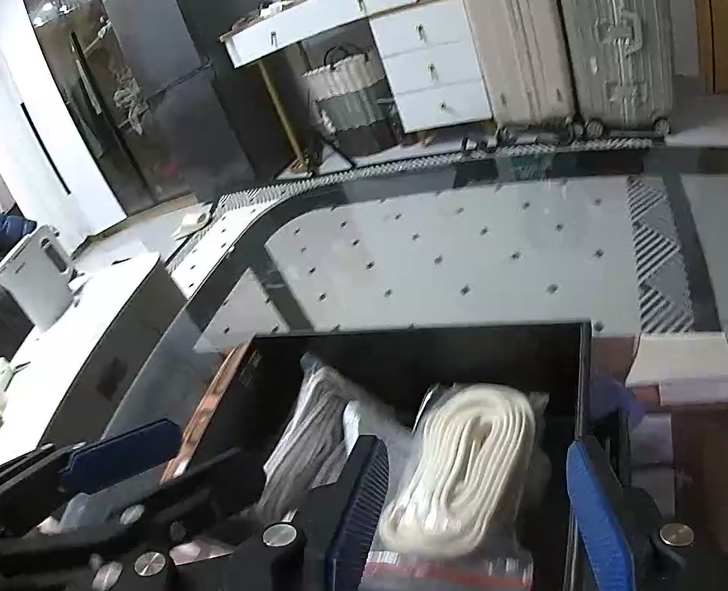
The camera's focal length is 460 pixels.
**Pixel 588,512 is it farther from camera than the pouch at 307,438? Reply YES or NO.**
NO

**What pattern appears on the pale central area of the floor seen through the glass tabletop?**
Small, regularly spaced dark spots

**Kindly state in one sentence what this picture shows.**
The picture shows black gripper parts with blue tips near an open black box of bagged, coiled cords or straps in a furnished room.

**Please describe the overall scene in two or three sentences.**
A black open box holding clear plastic bags, one containing a coiled cream-coloured cord or strap, rests on a glass-topped table, with black and blue gripper parts in the foreground. Beneath and beyond the glass is a pale floor with small dark markings and a patterned border. In the background are a white desk with drawers, a striped basket, suitcases and a dark tall cabinet or appliance, while a white jug-like appliance stands on a pale surface to the left.

